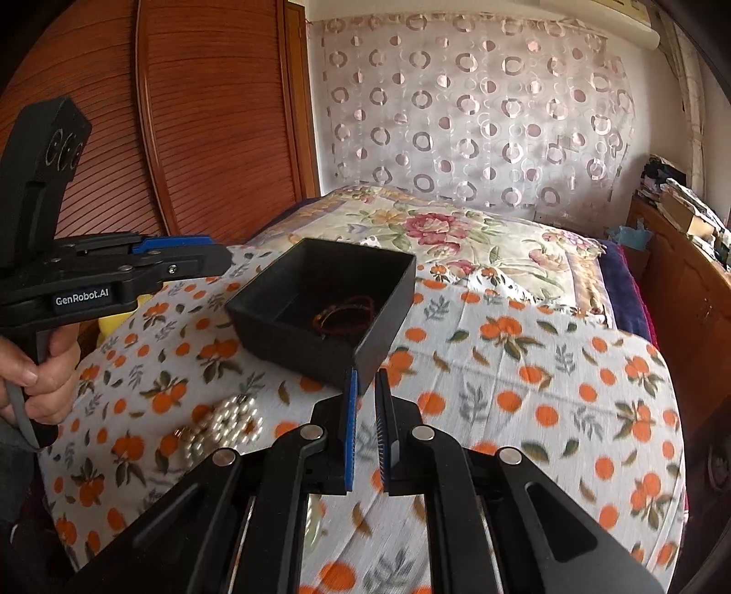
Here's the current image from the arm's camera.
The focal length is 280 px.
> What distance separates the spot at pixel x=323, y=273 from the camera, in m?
around 0.306 meters
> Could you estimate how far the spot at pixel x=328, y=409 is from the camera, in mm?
around 94 millimeters
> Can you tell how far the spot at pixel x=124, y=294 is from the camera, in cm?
around 8.6 centimeters
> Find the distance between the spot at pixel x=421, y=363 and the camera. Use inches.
around 9.0 inches
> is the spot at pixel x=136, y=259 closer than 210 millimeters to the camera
yes
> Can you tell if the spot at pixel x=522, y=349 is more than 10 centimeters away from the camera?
yes
